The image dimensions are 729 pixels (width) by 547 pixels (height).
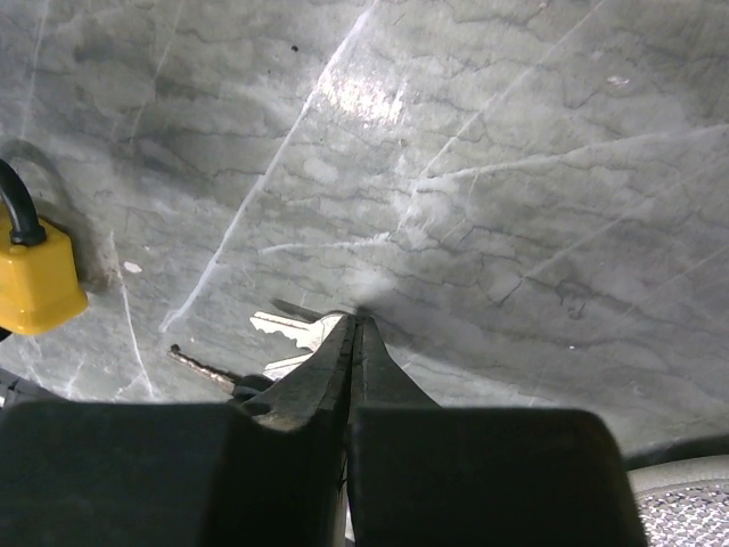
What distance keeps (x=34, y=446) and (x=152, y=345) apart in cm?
18.7

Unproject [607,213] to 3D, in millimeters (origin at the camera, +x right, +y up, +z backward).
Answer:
(57, 14, -107)

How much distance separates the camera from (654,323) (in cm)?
11.9

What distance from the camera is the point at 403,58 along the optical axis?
103 millimetres

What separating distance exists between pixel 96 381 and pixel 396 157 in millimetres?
217

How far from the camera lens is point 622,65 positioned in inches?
3.55

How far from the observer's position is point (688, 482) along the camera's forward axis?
0.130 m

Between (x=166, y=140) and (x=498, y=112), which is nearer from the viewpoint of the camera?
(x=498, y=112)

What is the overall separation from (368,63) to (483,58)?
0.088 ft

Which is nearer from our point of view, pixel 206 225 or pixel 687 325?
pixel 687 325

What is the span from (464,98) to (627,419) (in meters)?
0.111

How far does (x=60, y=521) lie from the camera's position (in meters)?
0.029

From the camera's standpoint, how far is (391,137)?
114 millimetres

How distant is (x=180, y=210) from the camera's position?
0.494 feet

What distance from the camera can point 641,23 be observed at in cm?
8.6

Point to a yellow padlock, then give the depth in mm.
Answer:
(34, 279), 161 mm

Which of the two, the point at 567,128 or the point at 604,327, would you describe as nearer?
the point at 567,128

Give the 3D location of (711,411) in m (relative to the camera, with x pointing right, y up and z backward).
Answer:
(0.098, -0.041, -0.128)
